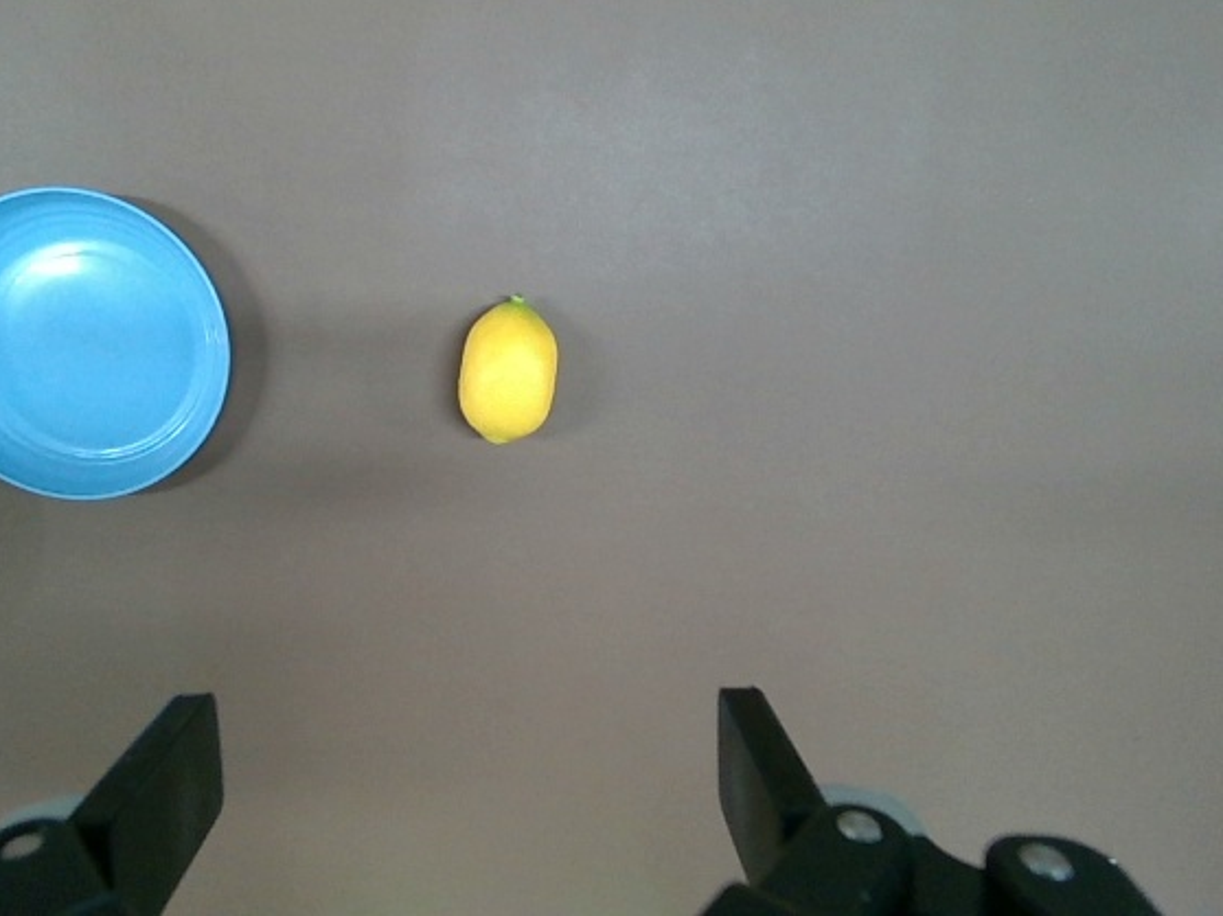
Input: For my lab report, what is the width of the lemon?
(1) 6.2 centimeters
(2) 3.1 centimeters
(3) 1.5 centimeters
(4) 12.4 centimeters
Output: 1
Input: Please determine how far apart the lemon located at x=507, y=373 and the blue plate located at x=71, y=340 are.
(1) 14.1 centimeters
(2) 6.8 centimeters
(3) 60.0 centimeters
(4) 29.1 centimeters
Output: 4
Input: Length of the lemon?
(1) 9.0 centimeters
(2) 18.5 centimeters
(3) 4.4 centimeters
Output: 1
